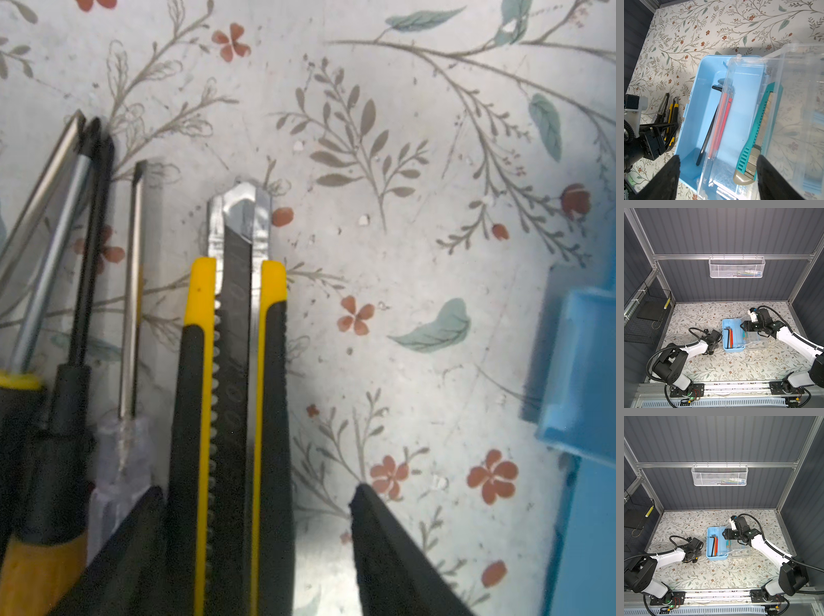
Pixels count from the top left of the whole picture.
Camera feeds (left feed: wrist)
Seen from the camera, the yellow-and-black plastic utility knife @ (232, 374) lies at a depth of 3.9 inches.
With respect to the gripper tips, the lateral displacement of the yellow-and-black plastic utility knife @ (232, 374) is 0.2 inches left.
